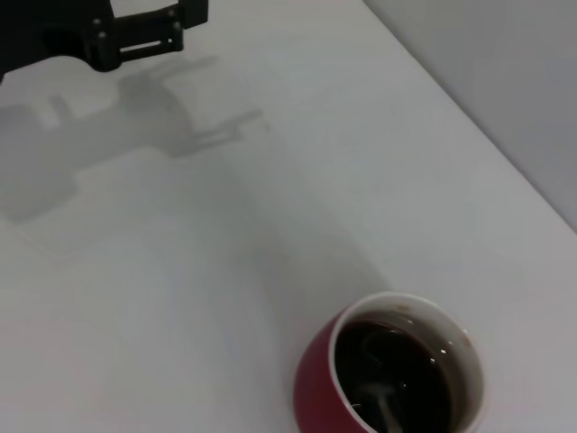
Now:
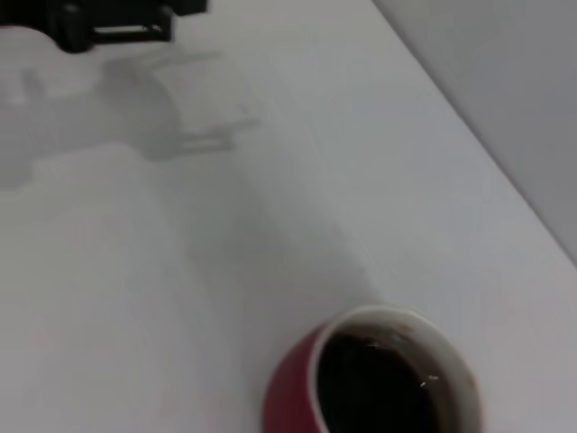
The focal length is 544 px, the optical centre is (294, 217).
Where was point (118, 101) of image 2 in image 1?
[136, 113]
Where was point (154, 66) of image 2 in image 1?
[164, 78]
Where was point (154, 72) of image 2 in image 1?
[164, 83]
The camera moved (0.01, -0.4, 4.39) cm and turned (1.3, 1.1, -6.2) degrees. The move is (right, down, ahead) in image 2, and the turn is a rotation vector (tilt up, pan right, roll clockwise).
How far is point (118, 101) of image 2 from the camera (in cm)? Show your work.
Match in image 1: (136, 113)
Lens distortion: small
Corrected for the turn = (136, 113) rotated by (-1.3, -1.1, 6.2) degrees = (137, 108)
Shift in x = 137 - 118 = 19 px
Pixels from centre = 137 - 294 = -157 px
Depth = (focal length × move right - pixels from centre × move ahead) / shift = (544 × 0.01 - (-157) × 4.39) / 19 = (5.44 - (-689.23)) / 19 = 694.67 / 19 = 36.6 cm
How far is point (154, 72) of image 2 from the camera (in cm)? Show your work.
Match in image 1: (164, 83)
Lens distortion: small
Corrected for the turn = (164, 83) rotated by (-1.3, -1.1, 6.2) degrees = (168, 82)
Shift in x = 168 - 154 = 14 px
Pixels from centre = 168 - 294 = -126 px
Depth = (focal length × move right - pixels from centre × move ahead) / shift = (544 × 0.01 - (-126) × 4.39) / 14 = (5.44 - (-553.14)) / 14 = 558.58 / 14 = 39.9 cm
